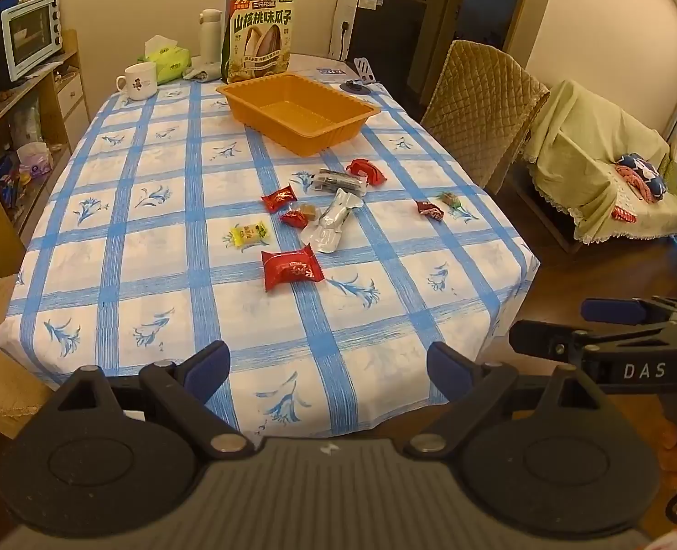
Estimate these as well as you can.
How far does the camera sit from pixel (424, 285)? around 42.8 cm
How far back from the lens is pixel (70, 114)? around 100.9 cm
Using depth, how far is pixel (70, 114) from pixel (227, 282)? around 140.1 cm
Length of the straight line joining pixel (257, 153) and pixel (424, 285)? around 36.5 cm
